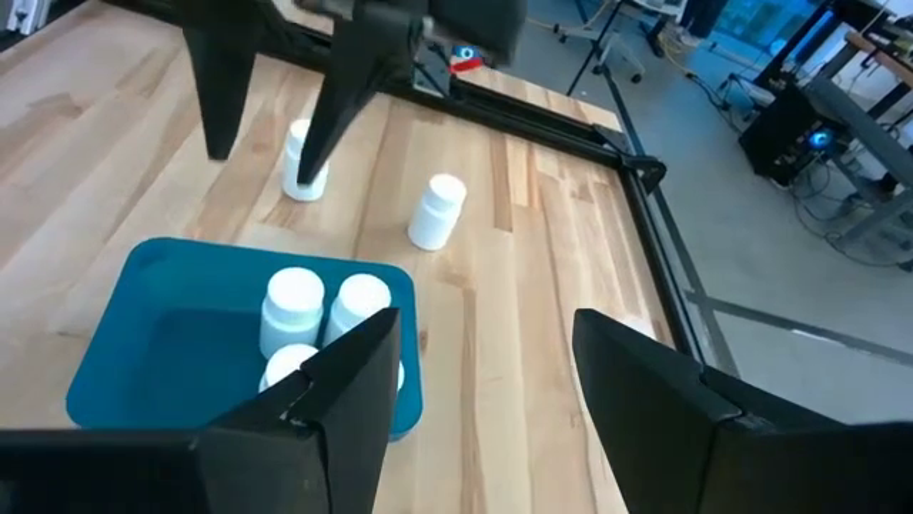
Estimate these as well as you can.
how much do we shift the wrist sideways to center the fingers on the round cap at pixel x=363, y=299 -> 0.073 m left
0.4 m forward along the gripper axis — would that still leave it short of the round cap at pixel x=363, y=299? -> no
